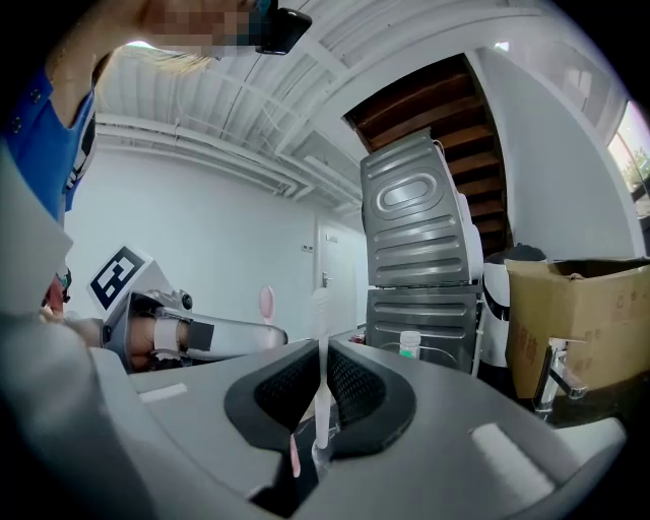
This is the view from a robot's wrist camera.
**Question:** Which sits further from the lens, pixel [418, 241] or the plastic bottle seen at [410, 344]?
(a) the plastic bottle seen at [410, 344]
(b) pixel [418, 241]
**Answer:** (b)

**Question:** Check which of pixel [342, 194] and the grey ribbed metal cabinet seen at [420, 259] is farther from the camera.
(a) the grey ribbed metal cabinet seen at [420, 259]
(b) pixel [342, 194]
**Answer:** (b)

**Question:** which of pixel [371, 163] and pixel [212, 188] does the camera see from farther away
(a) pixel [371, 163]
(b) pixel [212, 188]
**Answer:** (b)

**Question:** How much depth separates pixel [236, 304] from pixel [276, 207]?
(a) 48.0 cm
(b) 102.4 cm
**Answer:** (a)

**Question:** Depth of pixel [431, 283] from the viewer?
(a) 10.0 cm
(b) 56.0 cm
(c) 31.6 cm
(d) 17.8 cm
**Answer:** (b)

